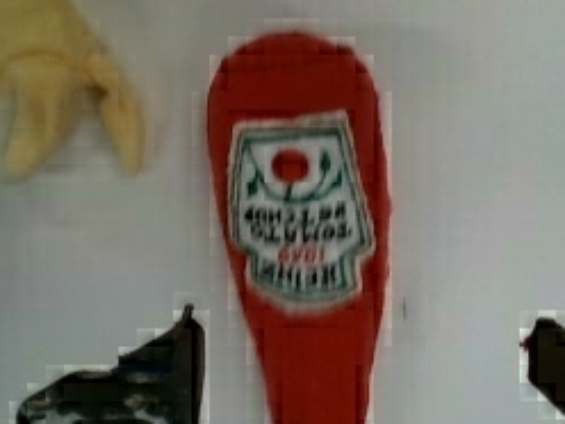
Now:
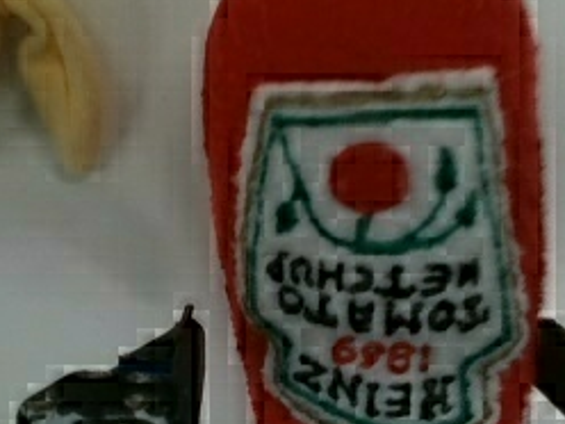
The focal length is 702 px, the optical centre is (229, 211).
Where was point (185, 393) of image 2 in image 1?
on the gripper
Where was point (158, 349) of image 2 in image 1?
on the gripper
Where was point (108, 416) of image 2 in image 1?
on the gripper
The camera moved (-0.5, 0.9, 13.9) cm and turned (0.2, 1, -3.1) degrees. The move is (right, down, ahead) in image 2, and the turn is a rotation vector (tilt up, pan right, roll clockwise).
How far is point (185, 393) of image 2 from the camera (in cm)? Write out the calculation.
In image 1: it moves with the camera, so can't triangulate
Estimated depth ≈ 12.1 cm
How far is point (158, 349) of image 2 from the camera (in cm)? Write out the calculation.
In image 1: it moves with the camera, so can't triangulate
Estimated depth ≈ 13.8 cm
